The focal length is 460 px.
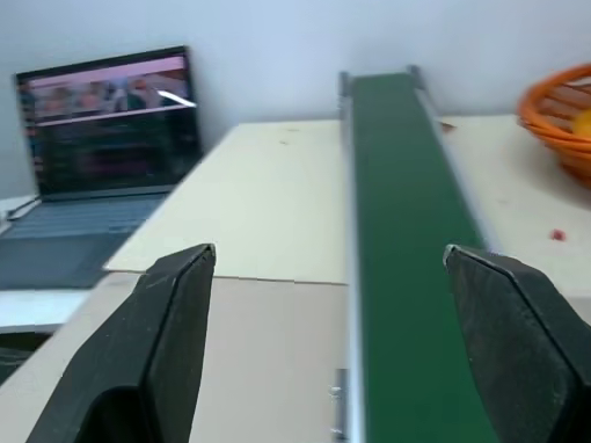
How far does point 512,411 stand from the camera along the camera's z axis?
0.073m

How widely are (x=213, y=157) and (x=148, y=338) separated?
0.596 metres

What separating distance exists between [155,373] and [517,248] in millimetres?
387

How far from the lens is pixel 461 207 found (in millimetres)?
329

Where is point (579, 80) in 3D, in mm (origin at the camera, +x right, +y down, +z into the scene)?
(341, -169, 551)

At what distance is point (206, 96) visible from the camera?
2.491 feet

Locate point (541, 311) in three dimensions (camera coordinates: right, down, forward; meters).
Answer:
(0.038, 0.014, 0.070)

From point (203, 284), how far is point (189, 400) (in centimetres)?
2.3

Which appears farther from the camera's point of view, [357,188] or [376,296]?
[357,188]

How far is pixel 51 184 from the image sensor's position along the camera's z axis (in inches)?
31.78

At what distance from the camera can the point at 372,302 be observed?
254 millimetres

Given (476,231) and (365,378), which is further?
(476,231)

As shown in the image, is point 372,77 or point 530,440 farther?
point 372,77

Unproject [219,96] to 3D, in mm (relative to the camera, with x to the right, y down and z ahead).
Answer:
(-124, -203, 753)

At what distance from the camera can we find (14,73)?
82.5 centimetres

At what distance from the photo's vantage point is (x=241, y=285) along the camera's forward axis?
15.37 inches

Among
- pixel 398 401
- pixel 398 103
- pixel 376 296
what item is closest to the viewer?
pixel 398 401

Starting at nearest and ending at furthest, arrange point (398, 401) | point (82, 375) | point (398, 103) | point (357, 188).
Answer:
point (82, 375) → point (398, 401) → point (357, 188) → point (398, 103)

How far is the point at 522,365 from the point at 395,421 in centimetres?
13.2

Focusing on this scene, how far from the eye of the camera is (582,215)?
0.416 meters

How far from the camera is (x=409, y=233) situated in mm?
310

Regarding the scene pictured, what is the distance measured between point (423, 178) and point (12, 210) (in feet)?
2.406

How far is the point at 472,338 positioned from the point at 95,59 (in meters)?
0.834
